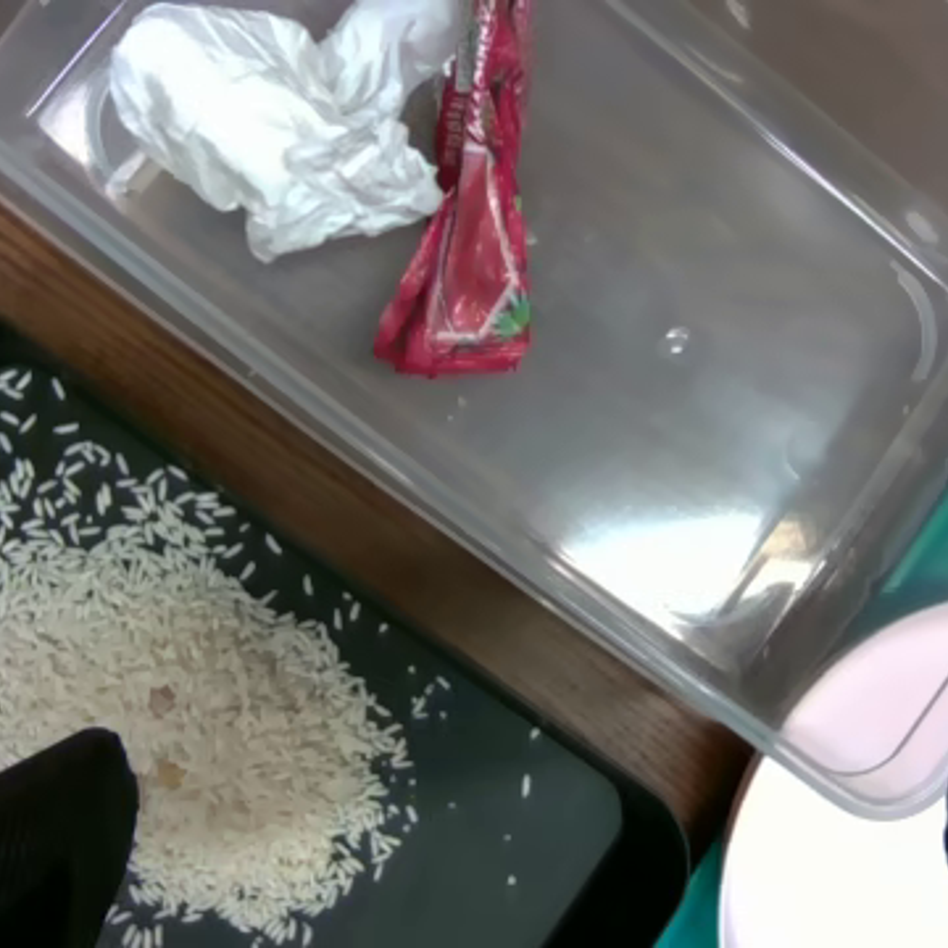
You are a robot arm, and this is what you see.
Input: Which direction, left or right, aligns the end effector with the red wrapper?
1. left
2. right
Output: 1
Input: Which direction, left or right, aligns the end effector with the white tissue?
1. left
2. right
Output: 1
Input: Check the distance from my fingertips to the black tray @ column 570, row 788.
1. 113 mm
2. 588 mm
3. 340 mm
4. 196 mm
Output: 4
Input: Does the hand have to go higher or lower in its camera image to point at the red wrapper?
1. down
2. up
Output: 2
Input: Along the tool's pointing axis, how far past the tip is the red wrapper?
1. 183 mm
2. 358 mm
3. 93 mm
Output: 1
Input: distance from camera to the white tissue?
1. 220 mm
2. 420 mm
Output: 1
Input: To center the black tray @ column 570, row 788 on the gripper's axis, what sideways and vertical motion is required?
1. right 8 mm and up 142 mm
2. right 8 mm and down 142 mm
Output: 2
